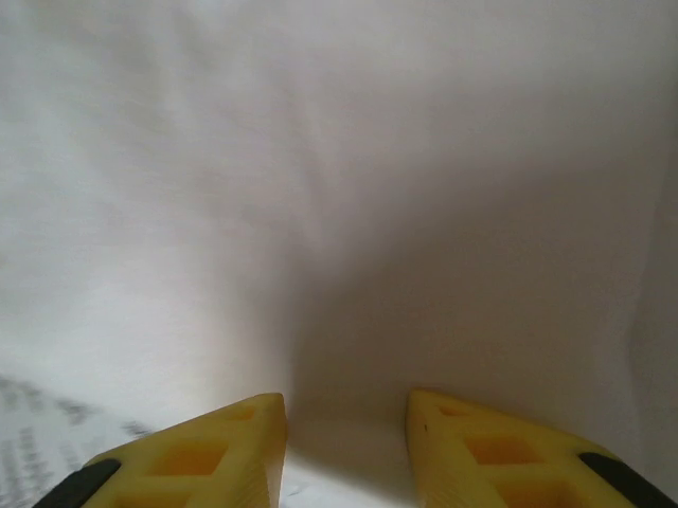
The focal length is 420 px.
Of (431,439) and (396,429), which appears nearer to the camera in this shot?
(431,439)

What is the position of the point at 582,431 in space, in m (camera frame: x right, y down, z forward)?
(0.053, 0.039, 0.091)

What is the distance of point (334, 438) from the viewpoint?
0.347 feet

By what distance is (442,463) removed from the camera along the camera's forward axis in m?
0.067

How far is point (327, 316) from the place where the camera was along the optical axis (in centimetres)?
10.8

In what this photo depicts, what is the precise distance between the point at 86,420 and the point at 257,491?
14.7 cm

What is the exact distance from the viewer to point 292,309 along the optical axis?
0.112m

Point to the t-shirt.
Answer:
[318,191]

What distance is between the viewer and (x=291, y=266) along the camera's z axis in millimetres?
111

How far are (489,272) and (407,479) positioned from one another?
0.054 meters

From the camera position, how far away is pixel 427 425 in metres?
0.077

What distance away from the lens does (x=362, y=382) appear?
0.105m

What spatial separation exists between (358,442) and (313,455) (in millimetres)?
12

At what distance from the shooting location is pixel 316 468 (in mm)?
104

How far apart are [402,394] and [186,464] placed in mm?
53

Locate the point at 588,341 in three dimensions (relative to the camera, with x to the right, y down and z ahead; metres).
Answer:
(0.053, 0.019, 0.088)
